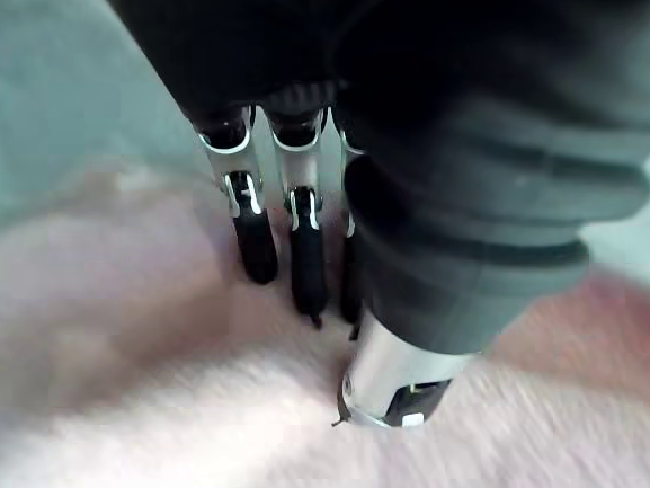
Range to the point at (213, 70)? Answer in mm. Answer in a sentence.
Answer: The range from the camera to the point at (213, 70) is 90mm.
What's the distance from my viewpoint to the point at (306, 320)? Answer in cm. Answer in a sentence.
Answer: The point at (306, 320) sits 14.3cm from the camera.
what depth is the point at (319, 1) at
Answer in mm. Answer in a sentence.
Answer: Relative to the camera, the point at (319, 1) sits at a depth of 53mm.
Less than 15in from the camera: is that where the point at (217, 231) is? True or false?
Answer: True.
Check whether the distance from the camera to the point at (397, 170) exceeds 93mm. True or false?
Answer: False.
